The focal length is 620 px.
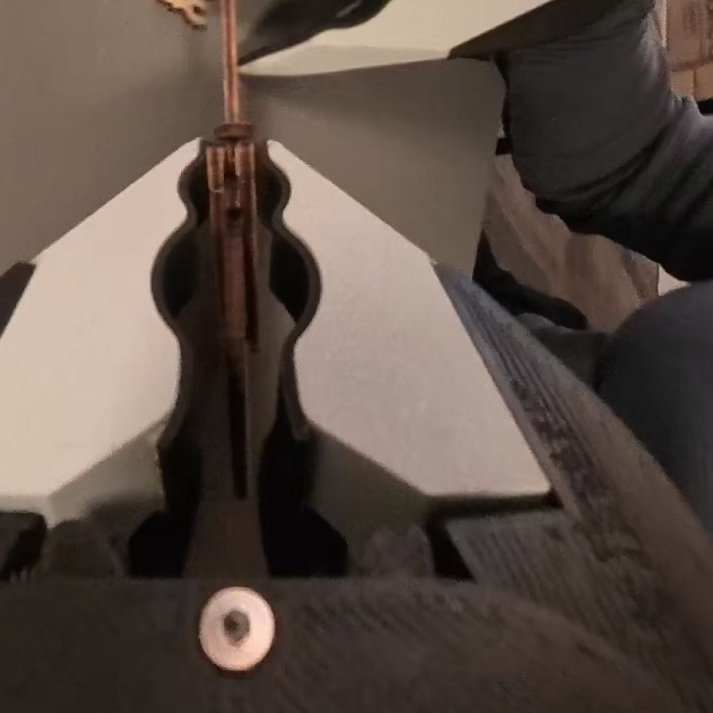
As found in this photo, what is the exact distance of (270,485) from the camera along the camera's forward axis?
197 mm

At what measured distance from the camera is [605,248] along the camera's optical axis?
3044 millimetres

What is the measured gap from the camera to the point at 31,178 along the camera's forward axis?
12.5 centimetres

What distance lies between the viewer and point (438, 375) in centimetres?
8.3

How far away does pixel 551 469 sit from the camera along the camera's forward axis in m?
0.076

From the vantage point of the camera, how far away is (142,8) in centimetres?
14.4

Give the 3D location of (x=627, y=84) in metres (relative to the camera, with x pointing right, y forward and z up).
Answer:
(0.137, 0.322, 0.141)

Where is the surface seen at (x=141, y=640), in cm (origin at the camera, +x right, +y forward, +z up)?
(-1.8, 5.4, -2.2)

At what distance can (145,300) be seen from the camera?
0.085 m

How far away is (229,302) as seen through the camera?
137 millimetres

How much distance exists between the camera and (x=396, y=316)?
90 millimetres
